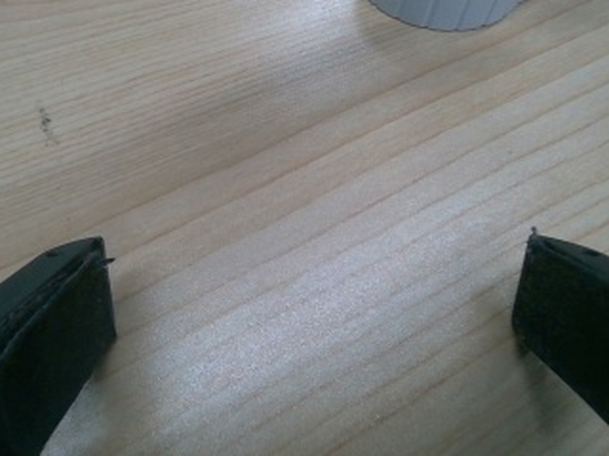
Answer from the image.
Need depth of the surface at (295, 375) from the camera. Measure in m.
0.091 m

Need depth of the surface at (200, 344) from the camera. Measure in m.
0.092 m

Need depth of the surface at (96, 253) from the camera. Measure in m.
0.074 m

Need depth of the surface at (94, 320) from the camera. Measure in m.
0.074 m

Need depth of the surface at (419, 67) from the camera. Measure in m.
0.136 m

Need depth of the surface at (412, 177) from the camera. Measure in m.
0.116 m

